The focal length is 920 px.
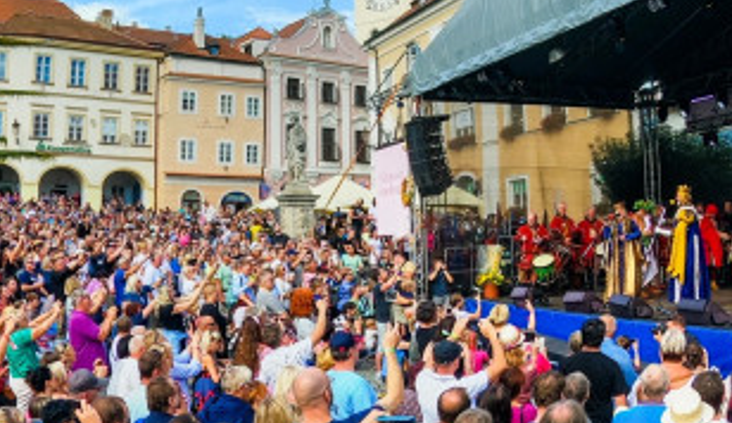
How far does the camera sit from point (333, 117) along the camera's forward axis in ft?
180

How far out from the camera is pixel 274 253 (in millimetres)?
20845

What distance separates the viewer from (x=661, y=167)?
21401 mm

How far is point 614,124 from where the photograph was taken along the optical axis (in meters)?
22.3

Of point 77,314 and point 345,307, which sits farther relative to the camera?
point 345,307

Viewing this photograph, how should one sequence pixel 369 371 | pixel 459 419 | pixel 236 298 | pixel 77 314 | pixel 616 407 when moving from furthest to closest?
pixel 236 298
pixel 369 371
pixel 77 314
pixel 616 407
pixel 459 419

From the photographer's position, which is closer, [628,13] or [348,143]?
[628,13]

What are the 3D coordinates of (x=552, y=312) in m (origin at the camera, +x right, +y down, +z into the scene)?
(2.84, 1.51, 14.61)

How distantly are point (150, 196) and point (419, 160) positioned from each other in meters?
36.7

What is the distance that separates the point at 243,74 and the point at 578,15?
42402 mm

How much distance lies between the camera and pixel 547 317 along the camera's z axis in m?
14.6

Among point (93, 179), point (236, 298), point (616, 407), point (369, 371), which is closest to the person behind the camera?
point (616, 407)

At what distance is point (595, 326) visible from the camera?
21.0 ft

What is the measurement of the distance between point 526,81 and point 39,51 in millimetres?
38382

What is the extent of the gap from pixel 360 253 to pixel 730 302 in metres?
11.6

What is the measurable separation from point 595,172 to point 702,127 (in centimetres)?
605

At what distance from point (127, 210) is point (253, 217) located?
899 cm

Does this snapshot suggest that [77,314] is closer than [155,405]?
No

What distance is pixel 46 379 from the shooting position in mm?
6241

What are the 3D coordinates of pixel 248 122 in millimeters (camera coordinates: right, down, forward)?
(-6877, -5243, 53175)

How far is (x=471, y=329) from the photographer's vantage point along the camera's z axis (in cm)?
867

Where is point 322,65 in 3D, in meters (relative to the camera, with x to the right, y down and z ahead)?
(-2.66, -8.76, 54.38)

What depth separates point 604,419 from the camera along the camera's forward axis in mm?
6534
